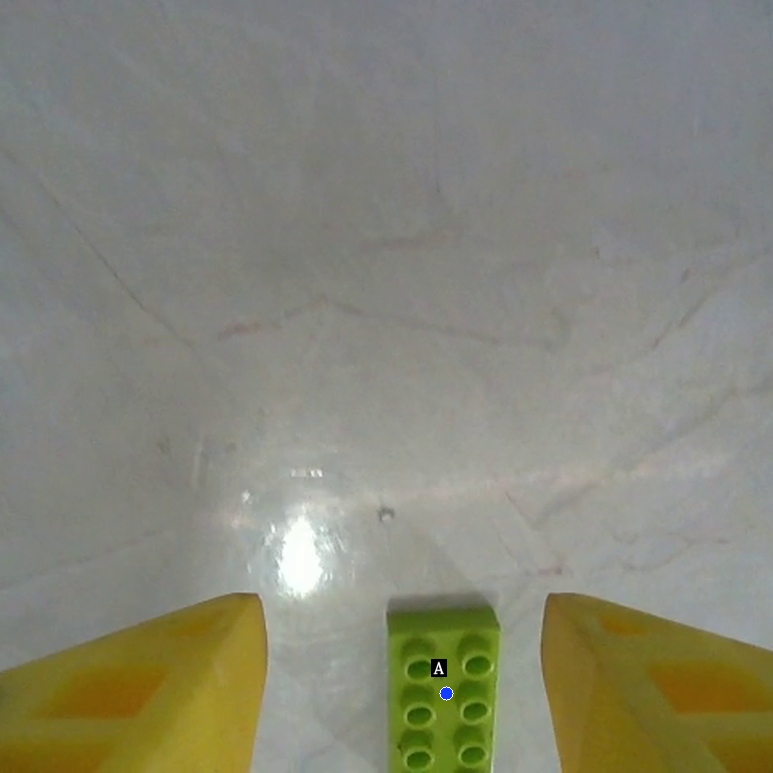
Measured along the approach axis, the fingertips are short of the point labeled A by five centimetres.
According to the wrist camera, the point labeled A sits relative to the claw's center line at eight centimetres down.
